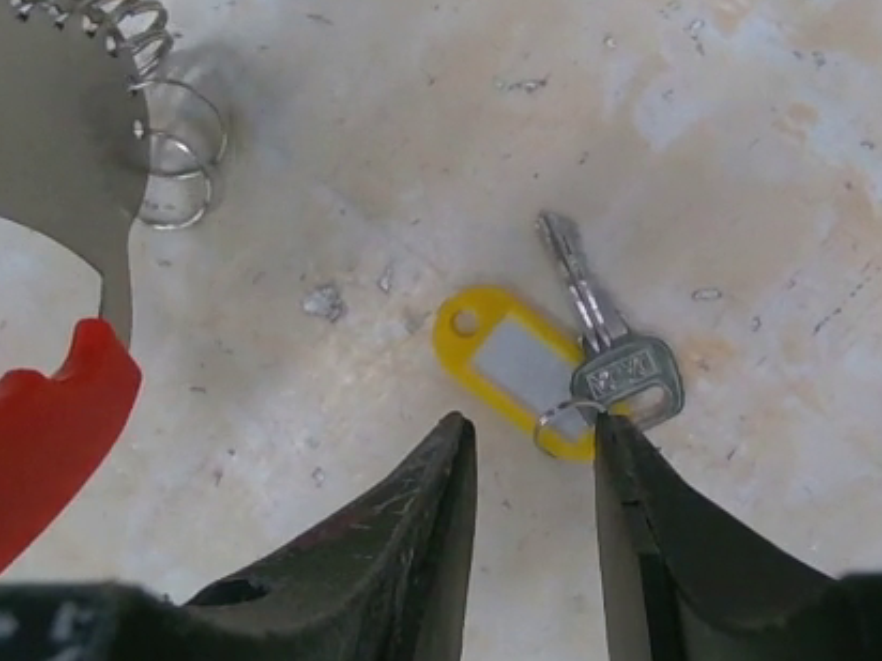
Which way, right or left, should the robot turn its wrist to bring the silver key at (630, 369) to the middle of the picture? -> right
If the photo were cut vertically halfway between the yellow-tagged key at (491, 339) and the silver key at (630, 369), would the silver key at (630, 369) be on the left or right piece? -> right
